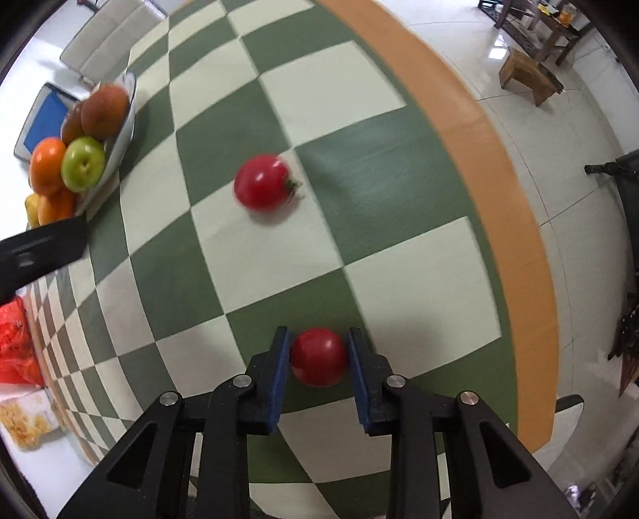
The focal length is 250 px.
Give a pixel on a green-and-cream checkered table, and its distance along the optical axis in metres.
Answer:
[360,100], 0.122 metres

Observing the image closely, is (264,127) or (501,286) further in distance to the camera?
(264,127)

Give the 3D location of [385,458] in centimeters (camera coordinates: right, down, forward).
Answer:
(4.6, 12.9, 12.8)

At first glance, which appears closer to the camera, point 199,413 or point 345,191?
point 199,413

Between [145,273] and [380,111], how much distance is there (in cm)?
19.9

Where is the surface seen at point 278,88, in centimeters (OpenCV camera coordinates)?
(-2.7, -12.3, 13.1)

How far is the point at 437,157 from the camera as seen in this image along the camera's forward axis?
0.116 m

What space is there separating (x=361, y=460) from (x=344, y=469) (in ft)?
0.054

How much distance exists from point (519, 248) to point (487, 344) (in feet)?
0.195

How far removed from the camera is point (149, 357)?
162mm

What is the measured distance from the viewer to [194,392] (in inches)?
6.04

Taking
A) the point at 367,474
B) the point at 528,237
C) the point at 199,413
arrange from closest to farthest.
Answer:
the point at 199,413
the point at 528,237
the point at 367,474

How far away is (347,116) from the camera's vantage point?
0.124 metres

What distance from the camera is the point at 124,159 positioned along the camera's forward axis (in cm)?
16.2

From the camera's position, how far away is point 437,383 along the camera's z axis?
0.121m

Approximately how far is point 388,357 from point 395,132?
0.127 meters

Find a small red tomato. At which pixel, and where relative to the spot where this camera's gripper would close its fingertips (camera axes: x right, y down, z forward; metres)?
(318, 356), offset (-0.001, 0.003, -0.021)

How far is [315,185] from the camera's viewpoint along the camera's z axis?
12.9 centimetres

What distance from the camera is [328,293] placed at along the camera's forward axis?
131 millimetres
